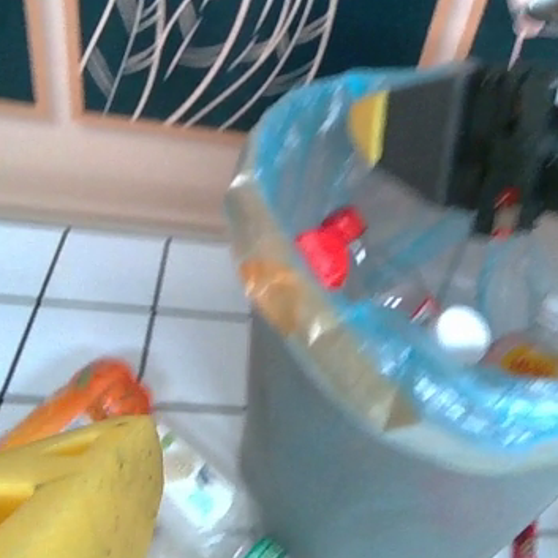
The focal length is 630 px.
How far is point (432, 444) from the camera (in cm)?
23.7
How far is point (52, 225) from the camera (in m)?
0.632
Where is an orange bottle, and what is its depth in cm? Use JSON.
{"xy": [103, 391], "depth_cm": 43.7}
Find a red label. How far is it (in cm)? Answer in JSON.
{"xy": [324, 248], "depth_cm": 29.0}
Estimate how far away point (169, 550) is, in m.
0.386
